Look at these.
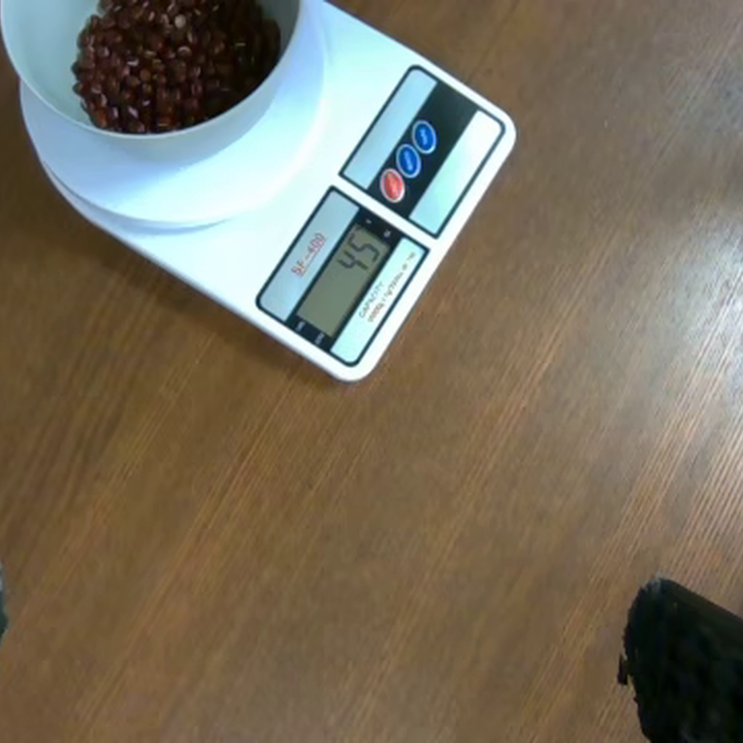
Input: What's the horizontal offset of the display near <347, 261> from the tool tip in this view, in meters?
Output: right 0.011m
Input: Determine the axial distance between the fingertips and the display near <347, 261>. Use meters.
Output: about 0.234m
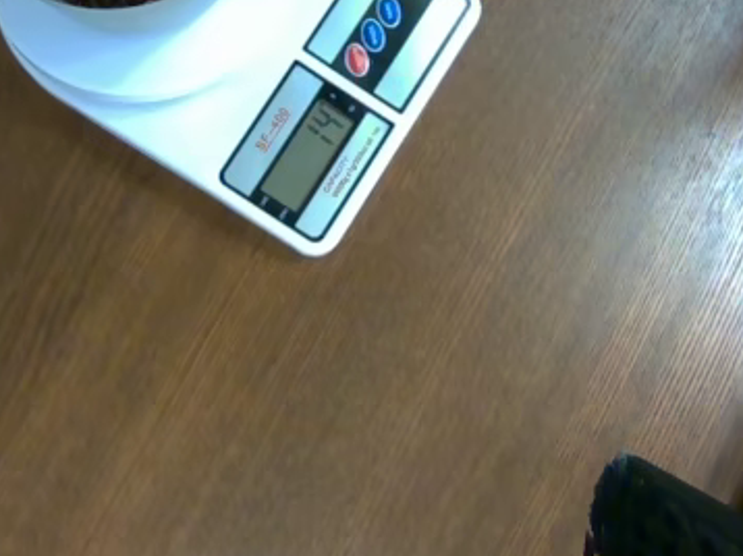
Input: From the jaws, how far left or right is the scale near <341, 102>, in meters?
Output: right 0.025m
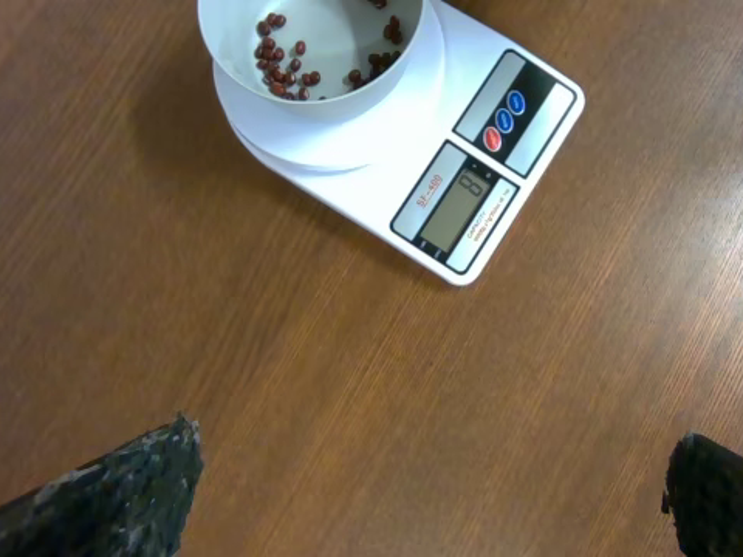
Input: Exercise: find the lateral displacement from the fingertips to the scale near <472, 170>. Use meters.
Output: right 0.020m
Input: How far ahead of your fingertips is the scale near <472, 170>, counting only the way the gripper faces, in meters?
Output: about 0.242m
